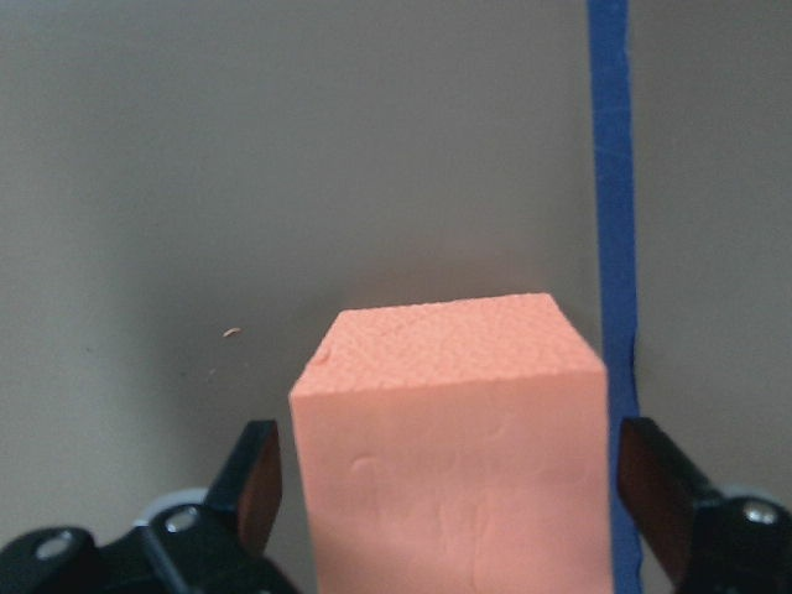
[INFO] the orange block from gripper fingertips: 5.3 cm
